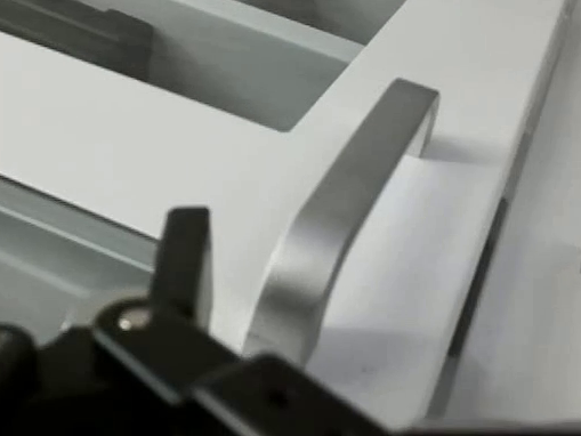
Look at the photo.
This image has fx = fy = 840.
Operator: Of the point at <524, 356> and the point at <321, 267>, which sits deeper in the scene?
Robot: Of the point at <524, 356> and the point at <321, 267>, the one sitting further away is the point at <524, 356>.
Operator: In this picture, how far from the camera is the point at <482, 112>?
Robot: The camera sees the point at <482, 112> at a depth of 28.5 centimeters.
Operator: Find out if the point at <467, 163> is farther than 20 centimeters from the camera
Robot: yes
Operator: I want to know how far the point at <259, 379> is from the camera.
Robot: Measured from the camera, the point at <259, 379> is 9.7 centimeters away.
